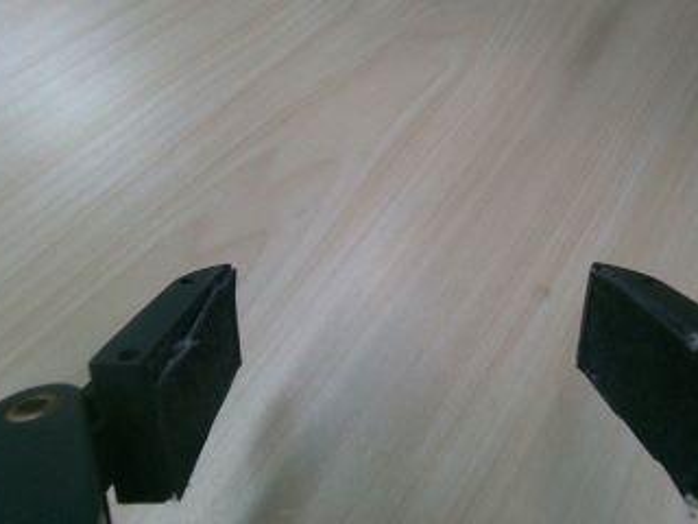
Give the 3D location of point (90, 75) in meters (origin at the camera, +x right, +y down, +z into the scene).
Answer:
(-0.109, -0.079, 0.202)

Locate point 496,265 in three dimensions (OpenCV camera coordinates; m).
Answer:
(0.050, 0.001, 0.159)

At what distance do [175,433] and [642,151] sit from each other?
197 mm

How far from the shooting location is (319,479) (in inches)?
5.04

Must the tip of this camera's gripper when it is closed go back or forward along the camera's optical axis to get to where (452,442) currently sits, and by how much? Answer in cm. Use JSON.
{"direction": "forward", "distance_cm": 1.9}

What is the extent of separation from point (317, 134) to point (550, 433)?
0.133 metres

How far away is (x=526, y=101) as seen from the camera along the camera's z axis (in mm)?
197

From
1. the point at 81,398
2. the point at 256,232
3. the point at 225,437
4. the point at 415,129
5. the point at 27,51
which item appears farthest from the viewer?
the point at 27,51

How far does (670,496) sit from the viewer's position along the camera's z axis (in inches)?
4.93

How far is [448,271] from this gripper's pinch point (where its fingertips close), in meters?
0.049

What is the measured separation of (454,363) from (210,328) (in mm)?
86

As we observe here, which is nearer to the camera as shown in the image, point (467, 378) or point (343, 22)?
point (467, 378)

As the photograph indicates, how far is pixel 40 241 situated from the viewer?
0.163m

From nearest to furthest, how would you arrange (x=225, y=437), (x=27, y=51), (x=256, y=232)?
(x=225, y=437) → (x=256, y=232) → (x=27, y=51)

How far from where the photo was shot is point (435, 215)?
6.65 inches

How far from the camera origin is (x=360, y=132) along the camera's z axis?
188 mm

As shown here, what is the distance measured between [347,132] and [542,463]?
5.26 inches

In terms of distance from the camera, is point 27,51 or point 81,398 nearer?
point 81,398

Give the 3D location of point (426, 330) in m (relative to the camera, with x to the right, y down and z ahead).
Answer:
(0.024, 0.022, 0.148)

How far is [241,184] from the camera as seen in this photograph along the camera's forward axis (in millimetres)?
175

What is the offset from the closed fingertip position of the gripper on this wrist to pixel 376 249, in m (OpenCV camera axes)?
(-0.003, -0.012, 0.049)

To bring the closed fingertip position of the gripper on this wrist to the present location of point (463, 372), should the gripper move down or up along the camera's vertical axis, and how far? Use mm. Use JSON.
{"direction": "down", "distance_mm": 26}

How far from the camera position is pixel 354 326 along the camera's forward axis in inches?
5.86

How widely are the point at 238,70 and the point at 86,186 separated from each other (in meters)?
0.079

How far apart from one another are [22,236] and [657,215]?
225 millimetres

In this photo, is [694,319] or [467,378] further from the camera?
[467,378]

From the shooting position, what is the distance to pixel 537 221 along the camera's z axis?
168mm
